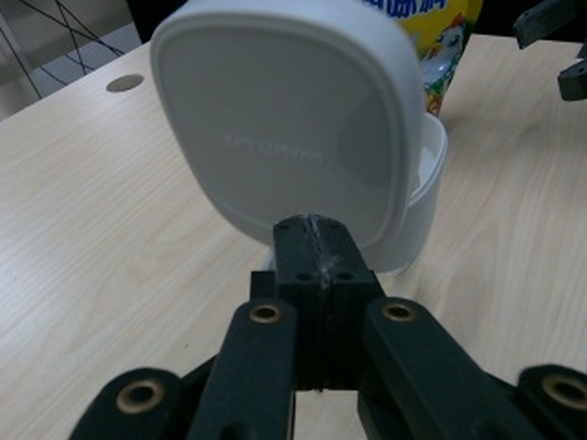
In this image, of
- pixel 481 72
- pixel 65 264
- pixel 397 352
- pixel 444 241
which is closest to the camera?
pixel 397 352

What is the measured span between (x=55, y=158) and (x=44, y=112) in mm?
122

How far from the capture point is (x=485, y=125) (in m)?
0.350

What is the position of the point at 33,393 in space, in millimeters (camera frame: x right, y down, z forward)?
(-146, 98, 216)

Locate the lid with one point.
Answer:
(290, 120)

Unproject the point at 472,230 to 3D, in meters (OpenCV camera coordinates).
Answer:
(0.118, 0.007, 0.268)

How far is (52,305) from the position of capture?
10.18 inches

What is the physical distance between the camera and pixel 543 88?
0.384m

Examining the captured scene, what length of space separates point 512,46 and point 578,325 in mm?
360

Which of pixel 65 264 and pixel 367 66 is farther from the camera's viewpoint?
pixel 65 264

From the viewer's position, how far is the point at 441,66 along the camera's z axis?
0.304 meters

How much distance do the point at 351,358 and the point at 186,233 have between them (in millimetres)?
232

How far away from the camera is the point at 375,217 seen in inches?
5.33

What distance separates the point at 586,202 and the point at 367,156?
0.768ft

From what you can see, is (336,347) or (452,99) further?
(452,99)

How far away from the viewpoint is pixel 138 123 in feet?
1.392

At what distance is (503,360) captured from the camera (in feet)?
0.671

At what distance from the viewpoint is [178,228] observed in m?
0.299
